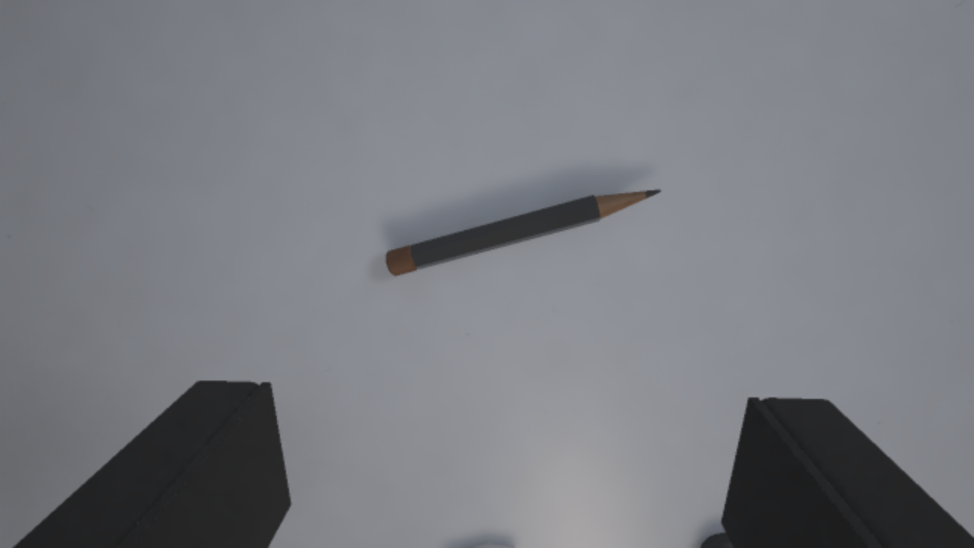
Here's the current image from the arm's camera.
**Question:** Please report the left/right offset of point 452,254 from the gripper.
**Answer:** 19 mm left

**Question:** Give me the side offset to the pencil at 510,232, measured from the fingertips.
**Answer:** 1 mm right

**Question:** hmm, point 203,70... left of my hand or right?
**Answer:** left

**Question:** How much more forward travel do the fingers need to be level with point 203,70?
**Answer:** 108 mm

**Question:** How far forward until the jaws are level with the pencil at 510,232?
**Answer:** 102 mm

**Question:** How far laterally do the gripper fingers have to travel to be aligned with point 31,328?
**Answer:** 187 mm left

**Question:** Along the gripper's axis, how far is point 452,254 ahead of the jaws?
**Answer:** 101 mm

